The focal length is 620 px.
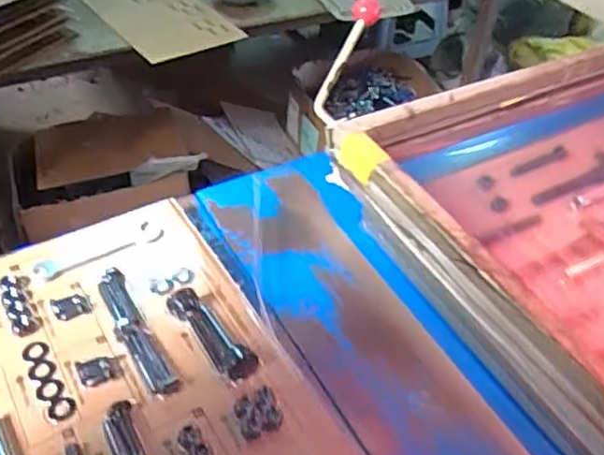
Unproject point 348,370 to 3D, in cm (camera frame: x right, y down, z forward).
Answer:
(4.1, 12.6, 55.2)

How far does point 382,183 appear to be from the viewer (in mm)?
560

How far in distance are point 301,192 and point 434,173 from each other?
15.5 cm

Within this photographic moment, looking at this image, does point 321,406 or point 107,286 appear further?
point 107,286

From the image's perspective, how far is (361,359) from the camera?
1.853 feet

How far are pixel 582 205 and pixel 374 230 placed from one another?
23.2cm

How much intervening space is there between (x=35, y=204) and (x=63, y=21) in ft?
1.803

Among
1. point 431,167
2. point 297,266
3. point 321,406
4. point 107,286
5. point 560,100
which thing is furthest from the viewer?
point 560,100

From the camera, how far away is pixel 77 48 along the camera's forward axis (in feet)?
4.445

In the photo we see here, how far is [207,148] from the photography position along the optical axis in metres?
1.984

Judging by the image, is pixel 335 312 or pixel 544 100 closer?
pixel 335 312

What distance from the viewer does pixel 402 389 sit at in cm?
54.7

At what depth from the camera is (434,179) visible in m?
0.709

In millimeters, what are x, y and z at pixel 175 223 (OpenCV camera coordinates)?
(-126, -4, 627)

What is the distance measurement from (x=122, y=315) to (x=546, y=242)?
1.367 feet

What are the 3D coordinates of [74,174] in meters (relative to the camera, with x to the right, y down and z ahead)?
(-0.638, -0.148, 1.772)

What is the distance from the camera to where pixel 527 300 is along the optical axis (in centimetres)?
45.6

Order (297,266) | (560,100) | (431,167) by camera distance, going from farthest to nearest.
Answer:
(560,100) → (431,167) → (297,266)

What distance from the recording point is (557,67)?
2.365 feet

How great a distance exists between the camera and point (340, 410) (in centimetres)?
51.7

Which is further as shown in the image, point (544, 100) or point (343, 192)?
point (544, 100)

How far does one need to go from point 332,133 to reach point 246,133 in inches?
68.50

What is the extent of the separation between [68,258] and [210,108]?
1.902m
